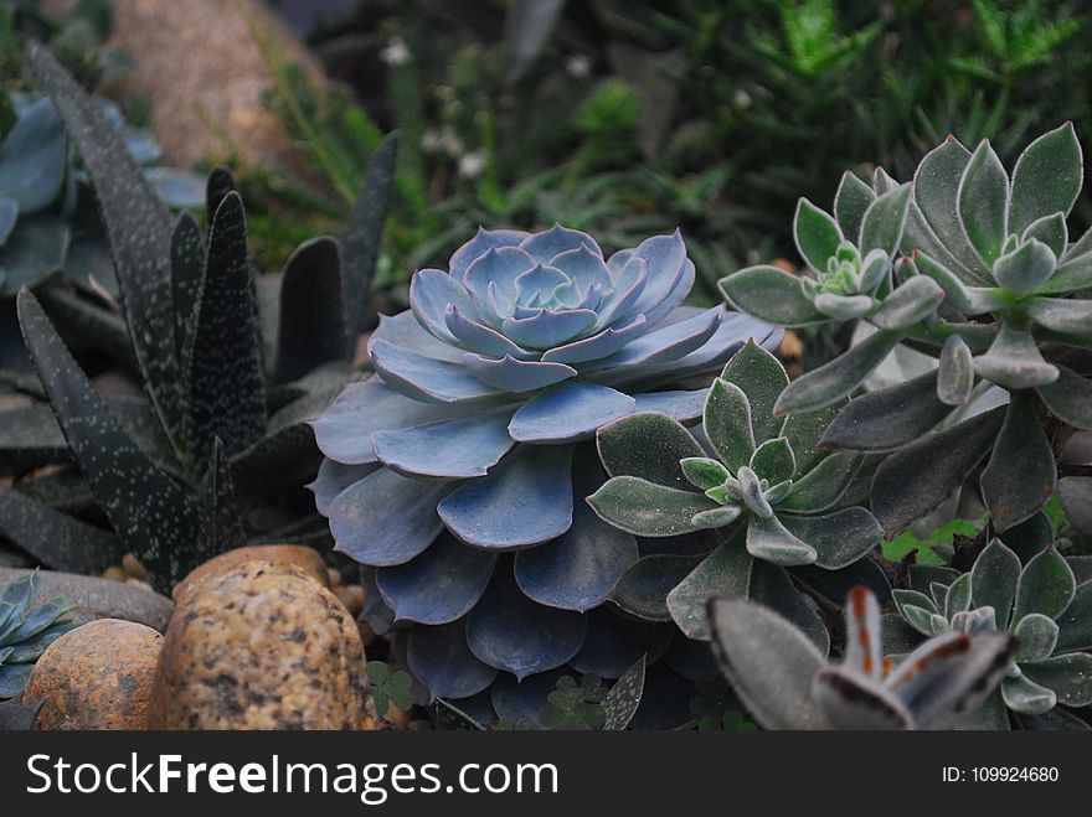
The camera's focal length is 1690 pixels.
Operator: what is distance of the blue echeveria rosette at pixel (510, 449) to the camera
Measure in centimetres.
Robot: 54.2 cm
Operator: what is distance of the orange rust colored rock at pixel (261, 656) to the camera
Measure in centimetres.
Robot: 46.9 cm
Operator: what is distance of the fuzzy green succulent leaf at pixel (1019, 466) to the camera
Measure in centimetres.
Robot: 48.3 cm
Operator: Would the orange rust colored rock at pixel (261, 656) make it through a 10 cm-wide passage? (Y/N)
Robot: Y
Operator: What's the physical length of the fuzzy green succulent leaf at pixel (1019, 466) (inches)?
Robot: 1.5 in
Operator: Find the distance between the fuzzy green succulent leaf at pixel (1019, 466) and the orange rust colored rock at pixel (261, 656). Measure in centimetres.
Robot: 22.1 cm
